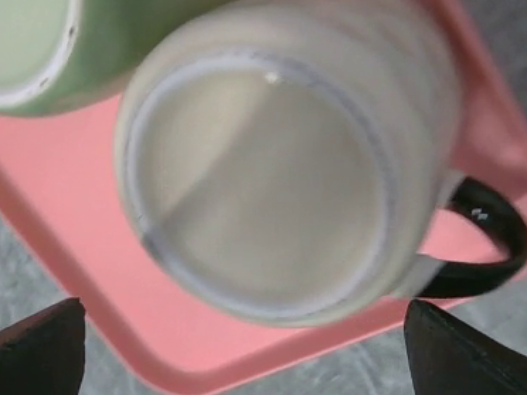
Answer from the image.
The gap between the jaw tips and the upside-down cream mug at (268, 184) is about 3.9 cm.
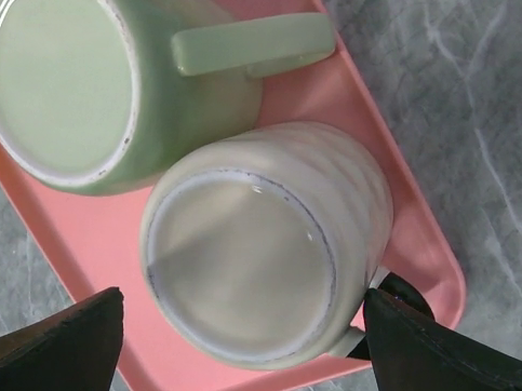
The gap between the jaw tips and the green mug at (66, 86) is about 9.3 cm.
